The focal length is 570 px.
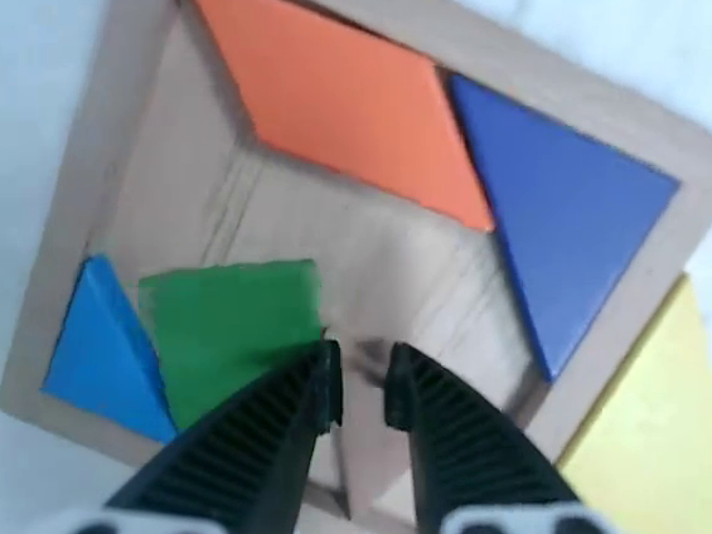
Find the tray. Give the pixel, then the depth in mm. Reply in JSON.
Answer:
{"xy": [90, 179], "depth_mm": 118}

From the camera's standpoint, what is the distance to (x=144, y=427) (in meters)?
0.138

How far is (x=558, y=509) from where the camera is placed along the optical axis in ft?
0.244

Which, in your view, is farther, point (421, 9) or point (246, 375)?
point (246, 375)

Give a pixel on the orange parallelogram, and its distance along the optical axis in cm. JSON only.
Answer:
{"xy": [337, 97], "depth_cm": 10.3}

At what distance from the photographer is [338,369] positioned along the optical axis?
4.70 inches

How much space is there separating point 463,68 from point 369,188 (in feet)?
0.094

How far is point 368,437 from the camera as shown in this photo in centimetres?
13.3

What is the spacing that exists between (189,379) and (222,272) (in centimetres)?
2.8

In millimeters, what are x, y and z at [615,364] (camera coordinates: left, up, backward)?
(-54, -20, -116)

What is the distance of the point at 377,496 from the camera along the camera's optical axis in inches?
5.50

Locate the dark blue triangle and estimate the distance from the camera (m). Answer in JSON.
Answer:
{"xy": [562, 228], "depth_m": 0.107}

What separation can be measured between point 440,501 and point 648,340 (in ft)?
0.197

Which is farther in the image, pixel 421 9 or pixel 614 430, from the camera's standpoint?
pixel 614 430

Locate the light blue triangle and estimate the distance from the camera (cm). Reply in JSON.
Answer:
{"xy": [102, 349], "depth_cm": 13.0}

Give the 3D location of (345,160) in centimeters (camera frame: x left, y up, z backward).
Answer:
(0.2, 2.0, -10.7)

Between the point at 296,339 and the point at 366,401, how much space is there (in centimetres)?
2.2

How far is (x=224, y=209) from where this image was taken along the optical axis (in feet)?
0.391

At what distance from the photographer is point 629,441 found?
4.78 inches

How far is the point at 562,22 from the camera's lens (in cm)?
10.1

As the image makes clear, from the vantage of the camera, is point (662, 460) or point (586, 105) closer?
point (586, 105)
